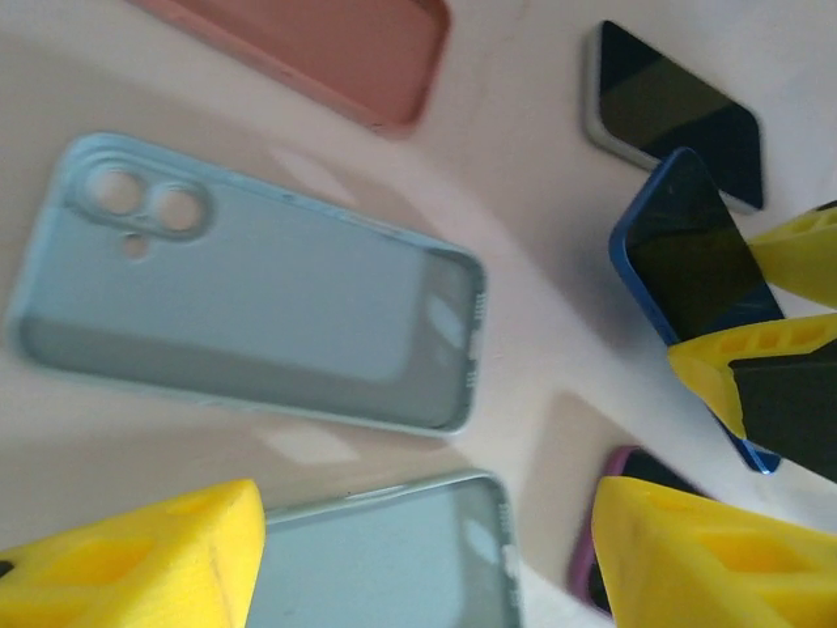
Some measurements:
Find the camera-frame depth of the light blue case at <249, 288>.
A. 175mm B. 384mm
A. 175mm
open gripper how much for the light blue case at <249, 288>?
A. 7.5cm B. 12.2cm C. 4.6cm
A. 7.5cm
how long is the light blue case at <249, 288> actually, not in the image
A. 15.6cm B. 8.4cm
A. 15.6cm
